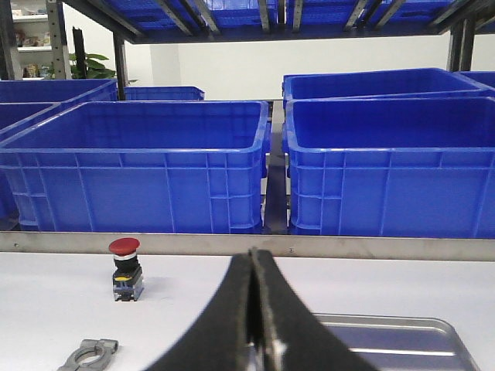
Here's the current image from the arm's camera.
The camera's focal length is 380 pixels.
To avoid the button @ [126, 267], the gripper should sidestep right.
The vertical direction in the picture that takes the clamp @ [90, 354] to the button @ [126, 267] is up.
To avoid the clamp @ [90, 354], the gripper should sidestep right.
